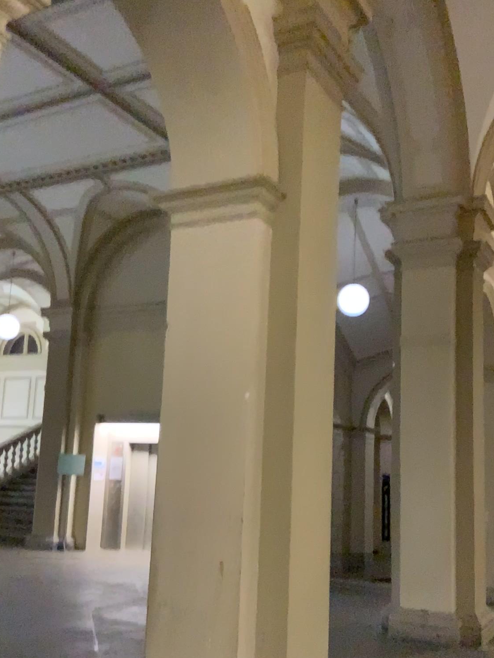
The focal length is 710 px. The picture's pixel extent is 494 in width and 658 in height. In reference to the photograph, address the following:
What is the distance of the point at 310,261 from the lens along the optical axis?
4.18 meters

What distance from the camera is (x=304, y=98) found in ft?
14.1

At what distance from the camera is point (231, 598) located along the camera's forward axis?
11.6 ft

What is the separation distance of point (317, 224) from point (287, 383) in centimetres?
99

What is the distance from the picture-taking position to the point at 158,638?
3.68 meters

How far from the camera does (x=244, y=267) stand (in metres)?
3.88

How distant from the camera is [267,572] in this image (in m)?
3.60

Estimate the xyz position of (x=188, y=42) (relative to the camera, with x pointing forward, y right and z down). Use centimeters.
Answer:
(390, -31, -153)

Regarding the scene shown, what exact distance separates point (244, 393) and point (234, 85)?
167cm

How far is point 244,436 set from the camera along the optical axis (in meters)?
3.69

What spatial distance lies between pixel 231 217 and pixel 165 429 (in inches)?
48.4

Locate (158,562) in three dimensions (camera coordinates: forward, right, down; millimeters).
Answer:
(3793, -479, 1261)

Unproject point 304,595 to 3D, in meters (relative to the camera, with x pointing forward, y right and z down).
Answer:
(3.86, 0.32, 1.48)

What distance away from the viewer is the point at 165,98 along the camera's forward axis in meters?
4.16

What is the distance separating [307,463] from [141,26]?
101 inches

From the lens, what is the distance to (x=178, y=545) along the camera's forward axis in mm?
3749
